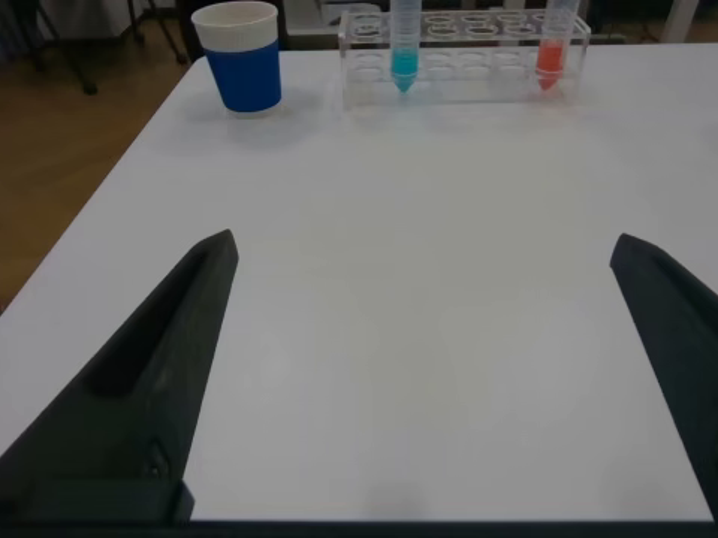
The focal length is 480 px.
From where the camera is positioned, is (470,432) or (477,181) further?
(477,181)

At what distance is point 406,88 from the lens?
1.618 feet

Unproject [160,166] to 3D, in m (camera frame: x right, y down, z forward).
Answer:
(-0.173, -0.090, 0.432)

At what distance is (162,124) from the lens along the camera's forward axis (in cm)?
48.9

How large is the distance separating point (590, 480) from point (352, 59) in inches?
19.39

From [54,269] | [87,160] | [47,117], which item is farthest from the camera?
[47,117]

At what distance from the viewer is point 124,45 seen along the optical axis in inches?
110.45

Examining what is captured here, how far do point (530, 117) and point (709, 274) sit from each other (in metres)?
0.23

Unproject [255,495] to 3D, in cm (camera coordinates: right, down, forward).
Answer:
(-4.7, 10.4, 22.4)

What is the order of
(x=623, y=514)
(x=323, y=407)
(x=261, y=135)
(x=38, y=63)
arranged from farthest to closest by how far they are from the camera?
(x=38, y=63), (x=261, y=135), (x=323, y=407), (x=623, y=514)

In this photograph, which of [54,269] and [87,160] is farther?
[87,160]

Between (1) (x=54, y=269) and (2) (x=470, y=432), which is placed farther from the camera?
(1) (x=54, y=269)

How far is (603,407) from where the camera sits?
0.24 m

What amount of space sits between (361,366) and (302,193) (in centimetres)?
17.5

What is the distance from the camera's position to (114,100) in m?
2.27

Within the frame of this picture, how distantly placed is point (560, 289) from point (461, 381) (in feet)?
0.32

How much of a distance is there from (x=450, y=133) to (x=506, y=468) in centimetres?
31.9

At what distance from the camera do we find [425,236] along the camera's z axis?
346 mm

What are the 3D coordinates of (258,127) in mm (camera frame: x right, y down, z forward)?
(-97, -138, 475)

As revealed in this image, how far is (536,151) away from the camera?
42.3 centimetres

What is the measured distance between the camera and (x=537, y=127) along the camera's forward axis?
0.45m

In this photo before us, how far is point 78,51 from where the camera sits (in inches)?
109.23

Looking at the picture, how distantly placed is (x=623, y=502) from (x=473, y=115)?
0.37 metres
